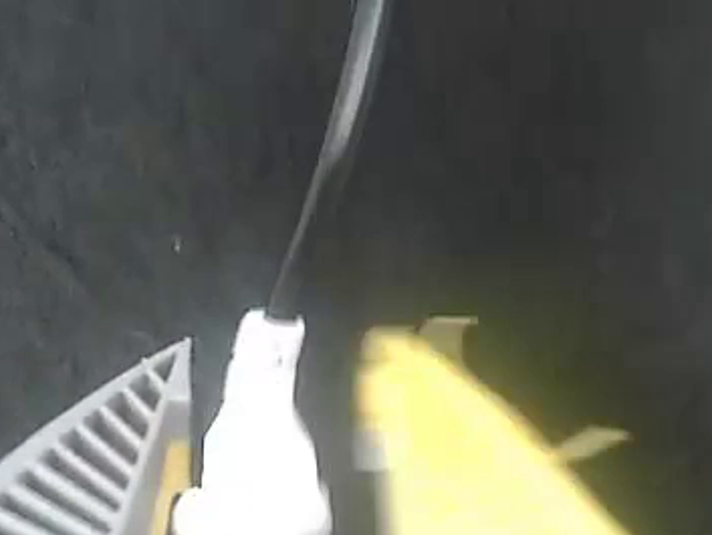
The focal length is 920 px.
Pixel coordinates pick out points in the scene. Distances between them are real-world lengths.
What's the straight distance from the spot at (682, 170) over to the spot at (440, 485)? 118 mm
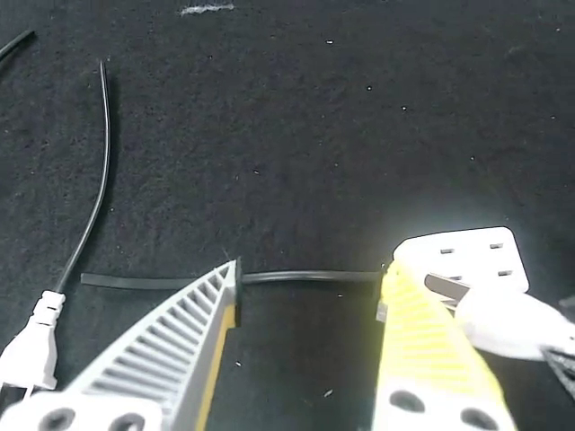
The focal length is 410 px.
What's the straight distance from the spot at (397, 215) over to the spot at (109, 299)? 140 mm
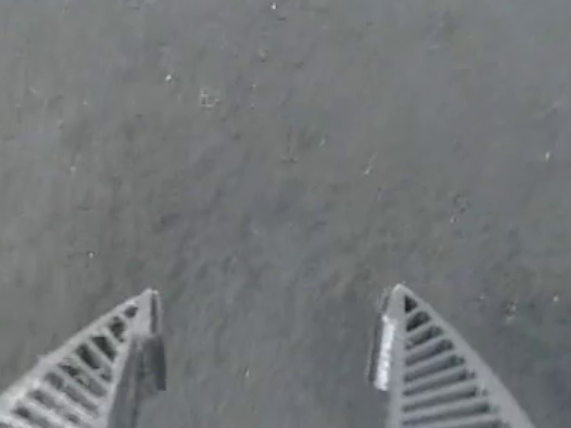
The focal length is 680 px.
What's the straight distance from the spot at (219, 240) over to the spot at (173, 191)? 24 mm
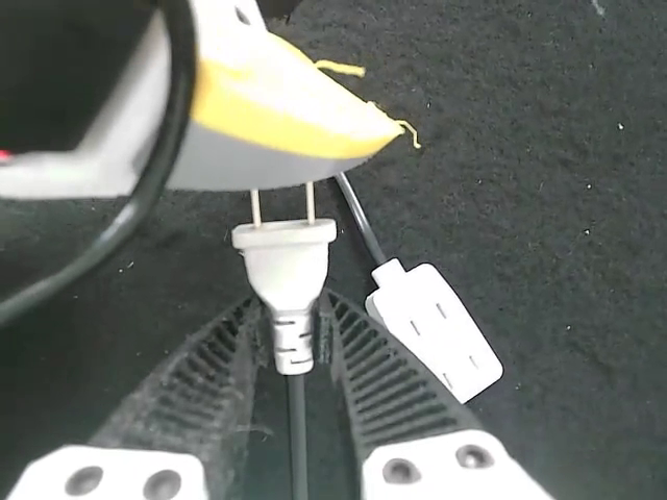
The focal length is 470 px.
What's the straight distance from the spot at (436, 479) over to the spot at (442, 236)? 136 mm
